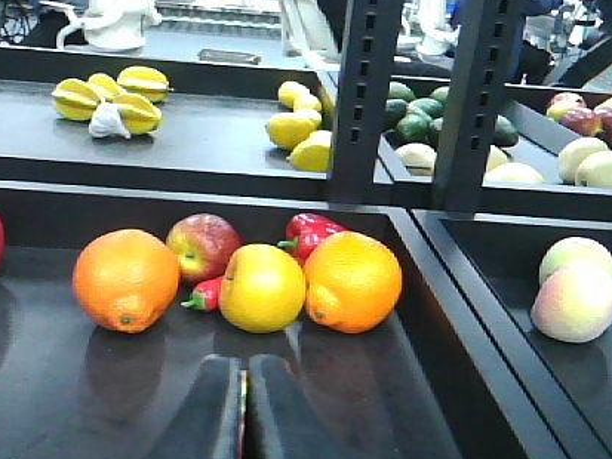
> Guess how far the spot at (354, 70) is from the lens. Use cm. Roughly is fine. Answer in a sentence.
The camera is 81 centimeters from the spot at (354, 70).
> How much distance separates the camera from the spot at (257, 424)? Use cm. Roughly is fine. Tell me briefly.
Roughly 10 centimeters.
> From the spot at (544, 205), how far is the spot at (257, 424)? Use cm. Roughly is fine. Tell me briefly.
Around 93 centimeters, point to point.
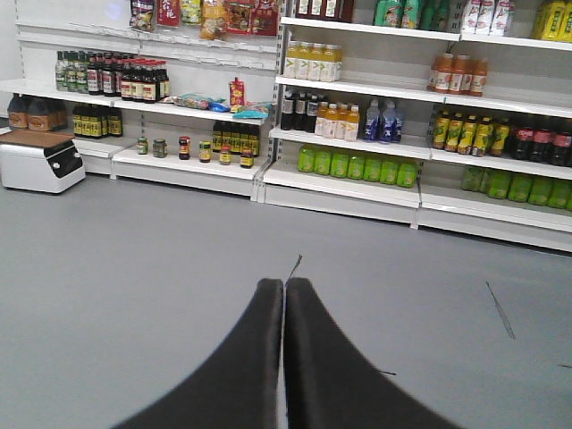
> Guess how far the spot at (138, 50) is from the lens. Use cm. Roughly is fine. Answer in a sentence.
The camera is 291 centimeters from the spot at (138, 50).
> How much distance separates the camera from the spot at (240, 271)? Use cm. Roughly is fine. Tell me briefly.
Roughly 191 centimeters.
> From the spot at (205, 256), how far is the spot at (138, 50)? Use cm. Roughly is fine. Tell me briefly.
Around 165 centimeters, point to point.
